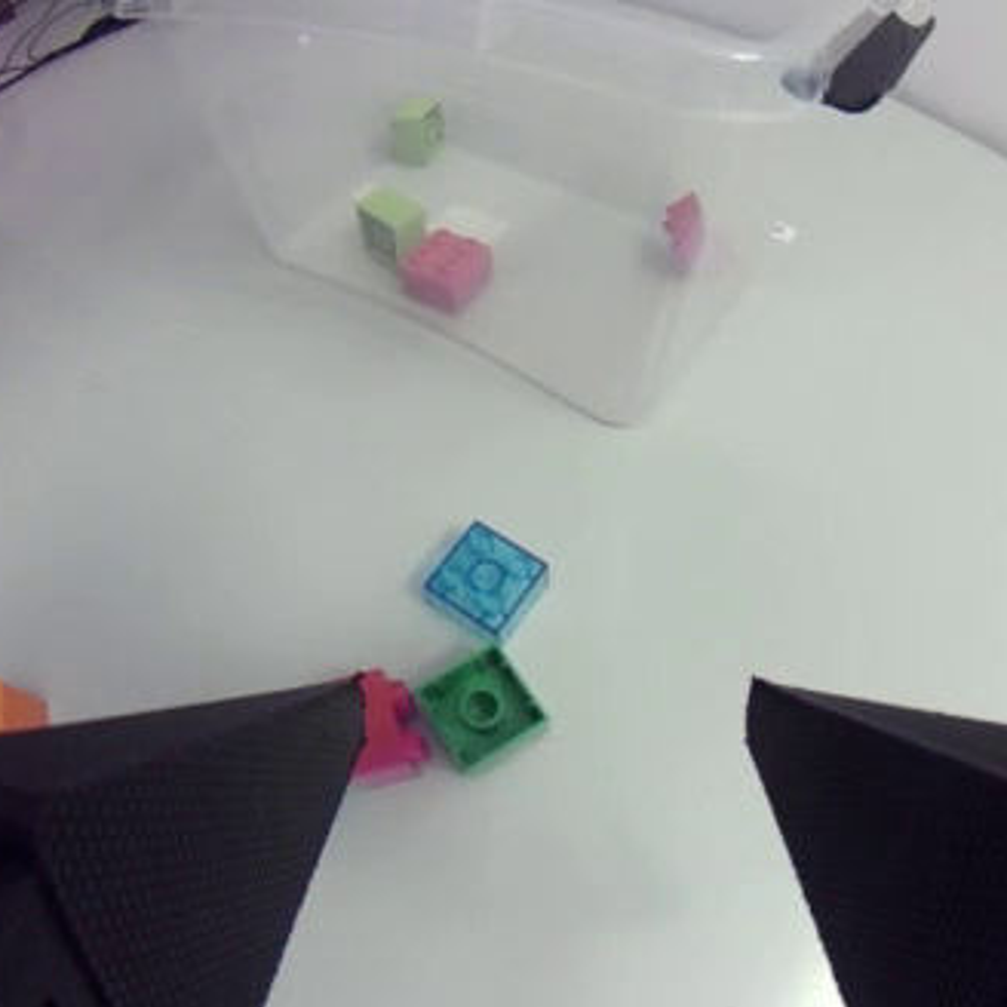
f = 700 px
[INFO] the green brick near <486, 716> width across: 32 millimetres
